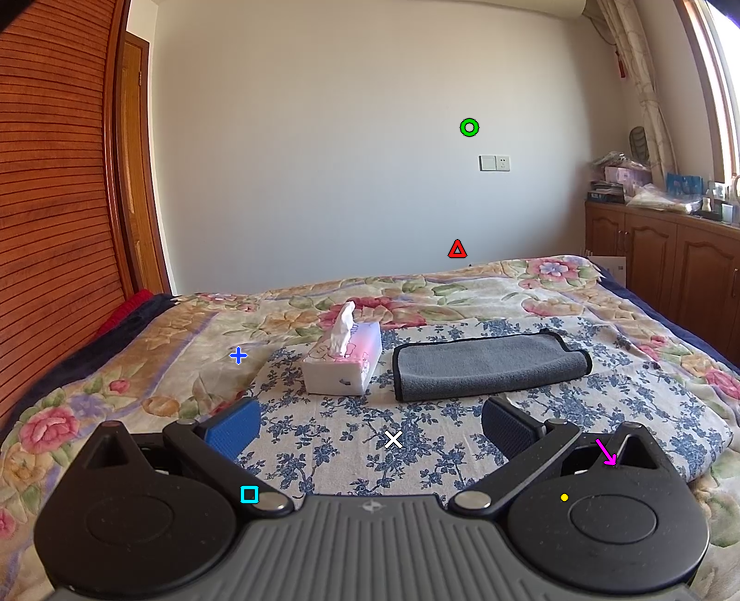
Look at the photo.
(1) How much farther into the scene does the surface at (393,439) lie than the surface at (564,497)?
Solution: Roughly 31.8 centimeters.
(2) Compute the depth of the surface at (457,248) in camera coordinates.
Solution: Around 175.6 centimeters.
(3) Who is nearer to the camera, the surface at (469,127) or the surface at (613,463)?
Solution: The surface at (613,463), I think.
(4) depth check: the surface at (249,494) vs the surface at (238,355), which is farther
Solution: The surface at (238,355) is deeper.
